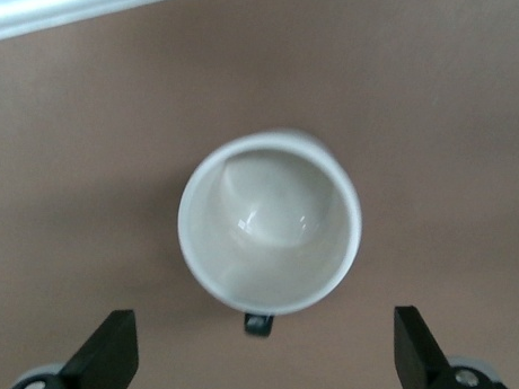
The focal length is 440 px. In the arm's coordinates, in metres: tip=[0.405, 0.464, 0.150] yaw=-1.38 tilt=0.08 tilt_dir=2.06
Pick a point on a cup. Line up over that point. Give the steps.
Cup: at (269, 212)
Where the gripper would land: (293, 214)
Gap right in the picture ≈ -0.016 m
Gap up in the picture ≈ 0.000 m
Picture right, in the arm's axes = (cos(yaw), sin(yaw)) = (cos(-1.38), sin(-1.38)) = (0.190, -0.982)
Picture up, in the arm's axes = (-sin(yaw), cos(yaw)) = (0.982, 0.190)
Move = gap right × picture right + gap up × picture up = -0.016 × (0.190, -0.982) + 0.000 × (0.982, 0.190) = (-0.003, 0.016) m
Target = tip + move = (0.405, 0.464) + (-0.003, 0.016) = (0.402, 0.480) m
Distance to move = √((-0.003)² + 0.016²) = 0.016 m
Lined up before moving (within 0.02 m)? 0.016 < 0.02, so yes
